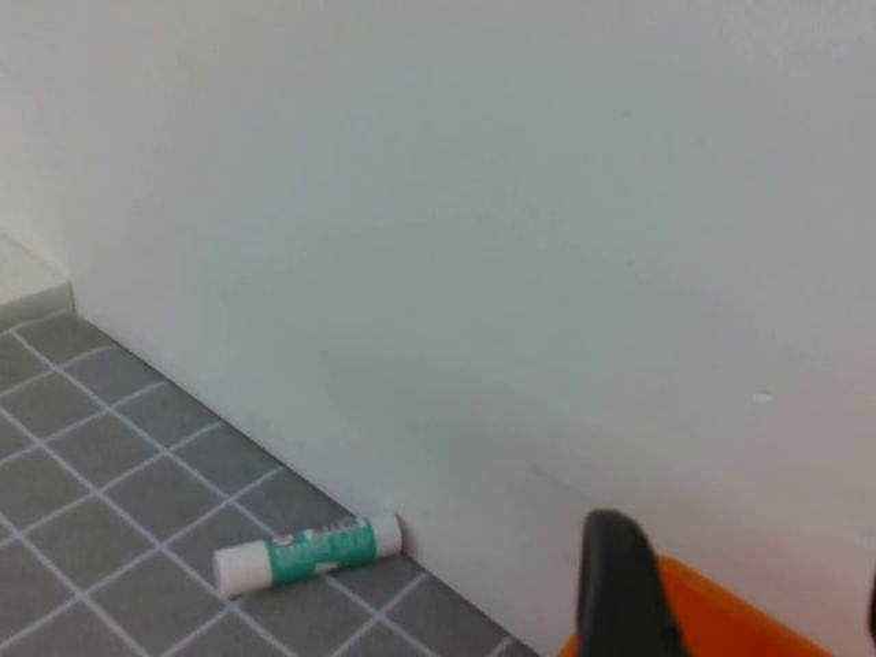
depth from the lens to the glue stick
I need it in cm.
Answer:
36.2
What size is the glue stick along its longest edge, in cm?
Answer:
8.2
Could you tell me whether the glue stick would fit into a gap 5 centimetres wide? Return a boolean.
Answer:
true
